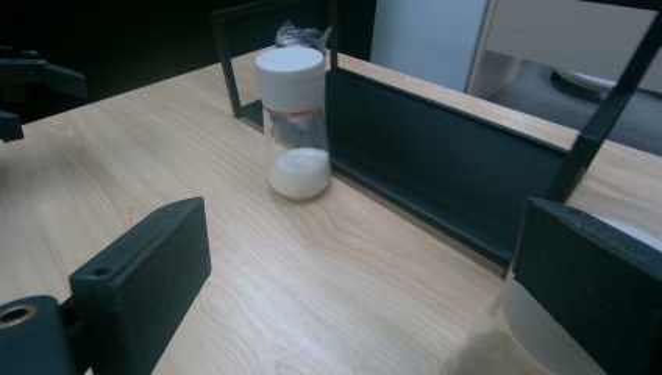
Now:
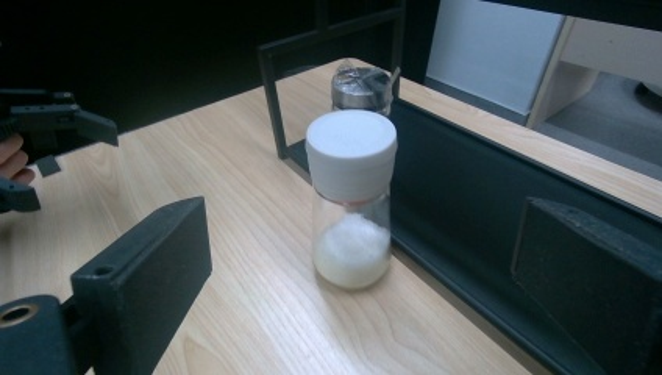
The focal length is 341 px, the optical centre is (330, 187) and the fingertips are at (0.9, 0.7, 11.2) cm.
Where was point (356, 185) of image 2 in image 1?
[294, 96]
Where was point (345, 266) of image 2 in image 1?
[295, 179]
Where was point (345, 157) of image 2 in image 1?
[284, 71]
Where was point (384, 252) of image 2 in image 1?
[325, 165]
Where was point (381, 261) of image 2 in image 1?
[323, 172]
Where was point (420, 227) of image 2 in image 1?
[356, 154]
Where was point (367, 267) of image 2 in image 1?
[312, 176]
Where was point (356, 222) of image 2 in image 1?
[302, 149]
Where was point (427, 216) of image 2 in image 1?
[362, 147]
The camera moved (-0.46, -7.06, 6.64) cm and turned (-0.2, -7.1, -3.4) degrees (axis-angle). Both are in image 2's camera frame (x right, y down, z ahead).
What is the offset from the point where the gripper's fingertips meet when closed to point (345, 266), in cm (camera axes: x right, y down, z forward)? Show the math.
Same point in image 1: (295, 179)
Lens distortion: small
With the camera's turn undone = (295, 179) rotated by (0.2, 7.1, 3.4) degrees = (338, 177)
Shift in y = 177 - 266 = -89 px
Pixels from centre = 177 - 187 = -10 px
Depth = (focal length * move down - pixels from centre * move ahead) / shift = (341 * (-7.06) - (-10) * 6.64) / (-89) = (-2407.46 - (-66.4)) / (-89) = -2341.06 / (-89) = 26.3 cm
Right of the camera = (x - centre x) * depth / focal length = (345 - 330) * 26.3 / 341 = 1.2 cm
Down from the camera = (y - centre y) * depth / focal length = (266 - 187) * 26.3 / 341 = 6.1 cm
Offset = (right, down, depth) - fingertips = (1.2, 6.1, 26.3) - (0.9, 0.7, 11.2) = (0.3, 5.4, 15.1) cm
Between the fingers? no
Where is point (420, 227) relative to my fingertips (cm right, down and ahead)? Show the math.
Same point in image 1: (356, 154)
Lens distortion: small
With the camera's turn undone = (356, 154) rotated by (0.2, 7.1, 3.4) degrees = (401, 155)
Shift in y = 155 - 227 = -72 px
Pixels from centre = 155 - 187 = -32 px
Depth = (focal length * move down - pixels from centre * move ahead) / shift = (341 * (-7.06) - (-32) * 6.64) / (-72) = (-2407.46 - (-212.48)) / (-72) = -2194.98 / (-72) = 30.5 cm
Right of the camera = (x - centre x) * depth / focal length = (420 - 330) * 30.5 / 341 = 8.0 cm
Down from the camera = (y - centre y) * depth / focal length = (227 - 187) * 30.5 / 341 = 3.6 cm
Offset = (right, down, depth) - fingertips = (8.0, 3.6, 30.5) - (0.9, 0.7, 11.2) = (7.1, 2.9, 19.3) cm
Between the fingers? no
